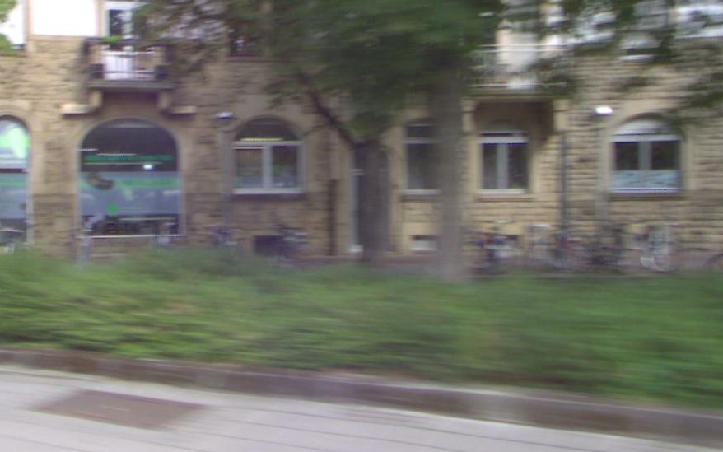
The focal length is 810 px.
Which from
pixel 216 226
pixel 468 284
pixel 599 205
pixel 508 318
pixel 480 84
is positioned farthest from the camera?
pixel 599 205

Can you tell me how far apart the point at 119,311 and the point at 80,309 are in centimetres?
50

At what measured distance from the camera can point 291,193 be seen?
73.8 feet

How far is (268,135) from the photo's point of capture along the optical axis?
26.8 meters

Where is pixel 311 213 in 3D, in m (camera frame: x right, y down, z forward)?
(-1.40, -0.33, 22.34)

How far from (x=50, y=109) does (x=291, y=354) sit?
16.4 m

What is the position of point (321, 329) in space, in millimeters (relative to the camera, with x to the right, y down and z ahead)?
(-319, 768, 6287)

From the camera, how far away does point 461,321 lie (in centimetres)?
604

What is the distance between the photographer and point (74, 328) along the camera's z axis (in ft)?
22.8

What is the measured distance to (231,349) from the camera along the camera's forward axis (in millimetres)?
6396

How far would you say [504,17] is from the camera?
7200mm

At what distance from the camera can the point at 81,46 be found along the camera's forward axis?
20.5 metres

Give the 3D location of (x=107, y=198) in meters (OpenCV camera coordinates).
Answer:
(-6.77, -0.73, 20.83)

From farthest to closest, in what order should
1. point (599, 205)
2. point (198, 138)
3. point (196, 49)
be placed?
point (599, 205) → point (198, 138) → point (196, 49)

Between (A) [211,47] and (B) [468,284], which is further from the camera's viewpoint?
(A) [211,47]

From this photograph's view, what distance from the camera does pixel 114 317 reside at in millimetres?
6873

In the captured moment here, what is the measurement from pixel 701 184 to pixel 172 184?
46.1 feet

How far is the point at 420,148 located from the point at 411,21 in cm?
1698

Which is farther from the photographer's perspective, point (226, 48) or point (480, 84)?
point (226, 48)

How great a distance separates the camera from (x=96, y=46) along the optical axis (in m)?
20.1

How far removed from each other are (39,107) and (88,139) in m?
4.22

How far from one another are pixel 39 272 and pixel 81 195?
13451 mm

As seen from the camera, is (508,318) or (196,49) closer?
(508,318)
